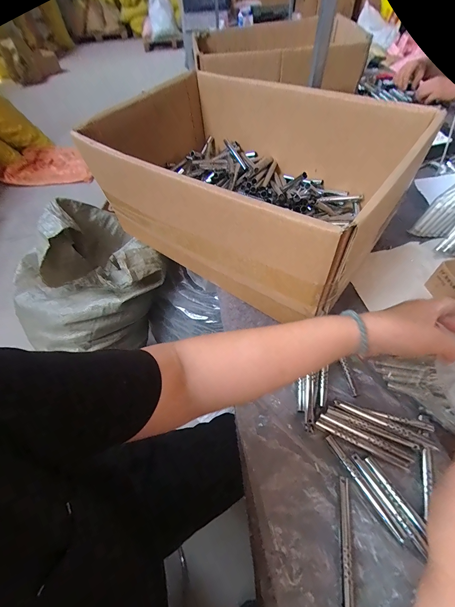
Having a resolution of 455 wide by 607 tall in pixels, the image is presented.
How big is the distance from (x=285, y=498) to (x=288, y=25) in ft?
4.91

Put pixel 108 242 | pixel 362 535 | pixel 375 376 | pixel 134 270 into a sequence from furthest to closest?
pixel 108 242 → pixel 134 270 → pixel 375 376 → pixel 362 535

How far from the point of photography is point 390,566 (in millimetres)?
261

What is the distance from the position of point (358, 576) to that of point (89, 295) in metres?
0.66

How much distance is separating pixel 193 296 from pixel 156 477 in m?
0.38

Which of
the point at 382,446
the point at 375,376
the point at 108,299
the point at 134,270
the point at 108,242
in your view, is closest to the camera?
the point at 382,446

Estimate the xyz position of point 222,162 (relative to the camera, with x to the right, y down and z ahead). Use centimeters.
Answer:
(-1.2, -32.7, 62.7)

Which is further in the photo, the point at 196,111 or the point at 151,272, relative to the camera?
the point at 196,111

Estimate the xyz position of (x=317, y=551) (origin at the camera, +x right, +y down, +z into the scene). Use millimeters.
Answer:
(92, 253, 272)

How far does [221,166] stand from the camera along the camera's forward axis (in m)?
0.62

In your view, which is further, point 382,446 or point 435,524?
point 382,446

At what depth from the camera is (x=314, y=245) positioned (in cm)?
28.1

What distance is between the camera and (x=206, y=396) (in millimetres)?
282

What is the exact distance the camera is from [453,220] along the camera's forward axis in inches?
20.42

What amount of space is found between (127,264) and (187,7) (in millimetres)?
2519

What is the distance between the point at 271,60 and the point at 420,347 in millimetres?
854

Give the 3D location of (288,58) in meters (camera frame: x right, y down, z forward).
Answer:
(0.164, -0.662, 0.738)

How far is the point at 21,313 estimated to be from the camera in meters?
0.67

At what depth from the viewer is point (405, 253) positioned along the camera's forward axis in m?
0.54

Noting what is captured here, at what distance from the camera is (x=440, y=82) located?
93.6 centimetres

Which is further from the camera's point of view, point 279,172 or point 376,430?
point 279,172

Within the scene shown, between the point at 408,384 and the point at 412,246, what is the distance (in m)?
0.33

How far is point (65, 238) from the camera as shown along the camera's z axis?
2.114 ft
